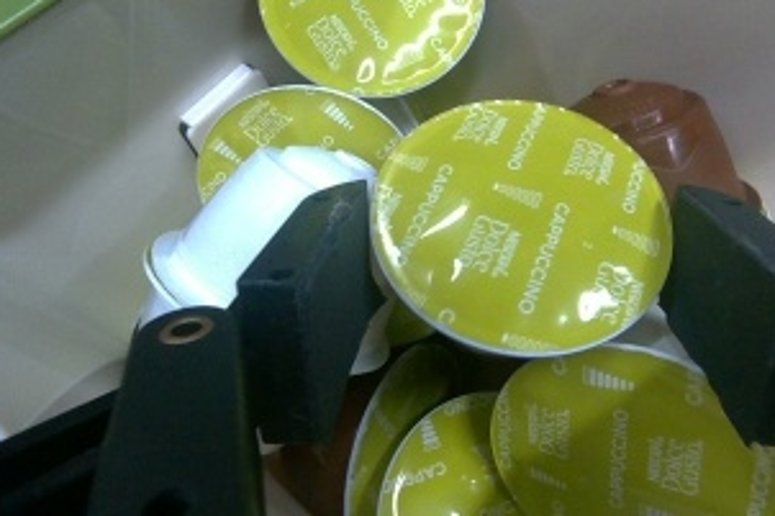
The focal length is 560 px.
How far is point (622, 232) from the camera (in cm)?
8.4
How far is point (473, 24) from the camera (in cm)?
13.3
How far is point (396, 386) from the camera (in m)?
0.121
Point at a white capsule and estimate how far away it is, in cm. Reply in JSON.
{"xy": [237, 229], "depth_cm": 10.3}
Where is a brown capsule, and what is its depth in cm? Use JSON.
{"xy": [668, 132], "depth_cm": 11.8}
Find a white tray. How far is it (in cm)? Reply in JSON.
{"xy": [745, 16], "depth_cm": 11.2}
